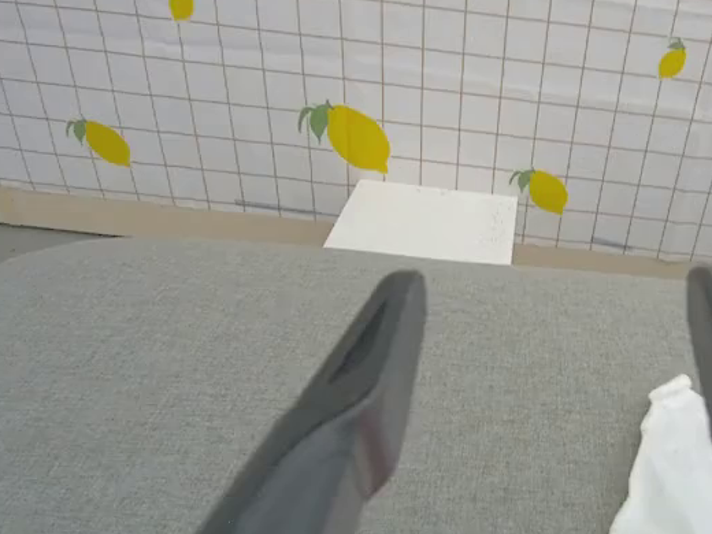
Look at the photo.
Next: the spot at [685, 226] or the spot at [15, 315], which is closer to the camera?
Pretty sure it's the spot at [15, 315].

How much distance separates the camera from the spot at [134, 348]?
About 13.9 in from the camera.

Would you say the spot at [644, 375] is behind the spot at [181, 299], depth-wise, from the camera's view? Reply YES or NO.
NO.

